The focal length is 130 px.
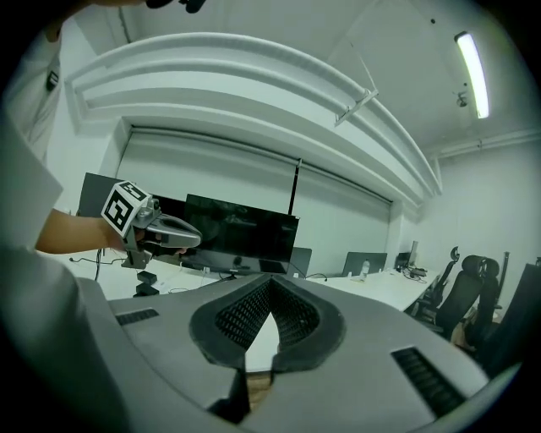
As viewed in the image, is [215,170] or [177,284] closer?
[177,284]

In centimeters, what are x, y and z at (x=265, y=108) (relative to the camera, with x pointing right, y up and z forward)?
(-4.1, 85.0, 86.2)

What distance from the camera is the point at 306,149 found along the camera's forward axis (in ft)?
3.388

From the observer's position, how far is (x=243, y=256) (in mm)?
677

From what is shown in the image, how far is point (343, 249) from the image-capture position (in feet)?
4.506

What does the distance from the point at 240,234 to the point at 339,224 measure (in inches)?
45.96

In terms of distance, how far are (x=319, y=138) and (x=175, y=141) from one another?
1.358 metres

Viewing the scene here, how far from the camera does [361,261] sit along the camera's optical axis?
1086mm

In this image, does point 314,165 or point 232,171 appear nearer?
point 232,171

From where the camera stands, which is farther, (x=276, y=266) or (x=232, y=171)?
(x=232, y=171)

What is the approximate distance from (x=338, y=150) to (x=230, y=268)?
4.667 ft

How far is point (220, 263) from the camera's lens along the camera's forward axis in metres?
0.649

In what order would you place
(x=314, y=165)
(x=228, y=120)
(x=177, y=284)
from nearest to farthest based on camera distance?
(x=177, y=284)
(x=228, y=120)
(x=314, y=165)

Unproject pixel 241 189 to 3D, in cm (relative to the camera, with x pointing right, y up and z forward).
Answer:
(-26.3, 21.7, 111.2)

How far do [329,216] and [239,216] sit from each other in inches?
40.81

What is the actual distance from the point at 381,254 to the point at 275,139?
169.9cm

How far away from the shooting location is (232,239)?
0.662 metres

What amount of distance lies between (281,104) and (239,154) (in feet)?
1.860

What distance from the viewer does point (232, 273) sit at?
2.515 feet

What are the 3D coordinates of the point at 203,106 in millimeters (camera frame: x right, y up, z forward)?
(-575, 920, 823)

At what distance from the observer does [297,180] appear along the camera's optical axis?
124.0cm

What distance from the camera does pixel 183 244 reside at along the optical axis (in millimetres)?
212

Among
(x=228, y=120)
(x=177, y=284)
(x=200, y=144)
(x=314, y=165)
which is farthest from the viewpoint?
(x=314, y=165)
